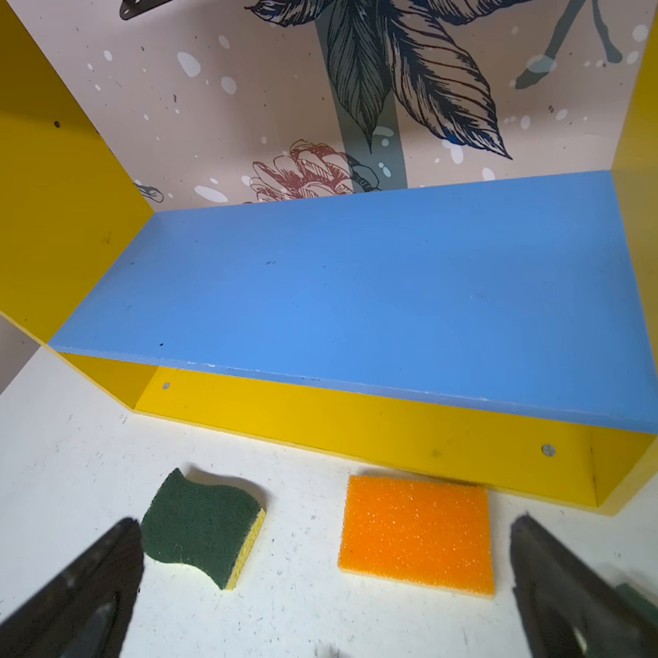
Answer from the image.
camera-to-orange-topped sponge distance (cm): 28.9
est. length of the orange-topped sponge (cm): 11.3
